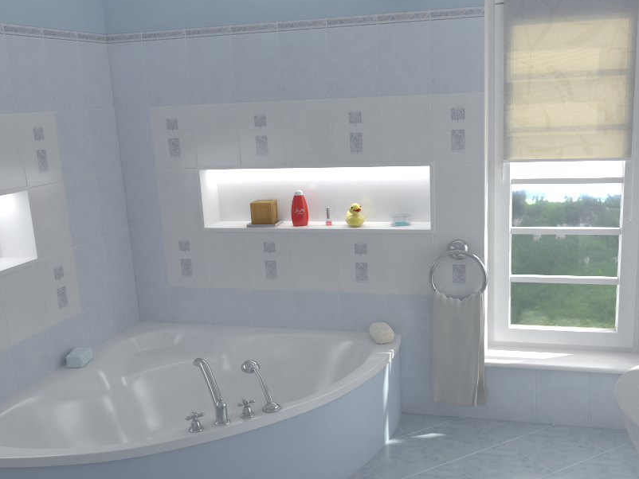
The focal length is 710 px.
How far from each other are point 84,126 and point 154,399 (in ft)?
4.70

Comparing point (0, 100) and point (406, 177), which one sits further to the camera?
point (406, 177)

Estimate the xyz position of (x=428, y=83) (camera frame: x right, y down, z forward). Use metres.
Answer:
(0.52, -0.74, 3.37)

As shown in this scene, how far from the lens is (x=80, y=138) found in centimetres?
363

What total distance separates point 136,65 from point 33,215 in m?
1.02

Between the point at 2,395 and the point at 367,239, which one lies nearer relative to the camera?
the point at 2,395

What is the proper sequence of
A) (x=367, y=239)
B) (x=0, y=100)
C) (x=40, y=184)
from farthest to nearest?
1. (x=367, y=239)
2. (x=40, y=184)
3. (x=0, y=100)

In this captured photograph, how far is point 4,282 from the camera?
3138mm

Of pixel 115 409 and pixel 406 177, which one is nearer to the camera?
pixel 115 409

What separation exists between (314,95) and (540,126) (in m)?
1.12

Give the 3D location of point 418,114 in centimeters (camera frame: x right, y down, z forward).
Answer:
(48, -61, 341)

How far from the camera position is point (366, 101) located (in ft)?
11.4

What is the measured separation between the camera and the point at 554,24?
330cm

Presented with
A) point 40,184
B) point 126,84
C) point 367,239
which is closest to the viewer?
point 40,184

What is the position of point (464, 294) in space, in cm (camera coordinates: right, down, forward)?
(73, 28, 353)

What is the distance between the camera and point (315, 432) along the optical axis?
2.98 meters

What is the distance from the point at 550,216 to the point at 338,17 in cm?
144

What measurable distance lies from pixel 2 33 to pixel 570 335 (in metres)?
3.03

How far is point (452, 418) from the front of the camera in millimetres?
3665

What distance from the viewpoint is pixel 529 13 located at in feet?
10.9

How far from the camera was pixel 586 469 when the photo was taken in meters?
3.09

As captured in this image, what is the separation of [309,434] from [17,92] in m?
1.98

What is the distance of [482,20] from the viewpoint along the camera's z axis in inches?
128
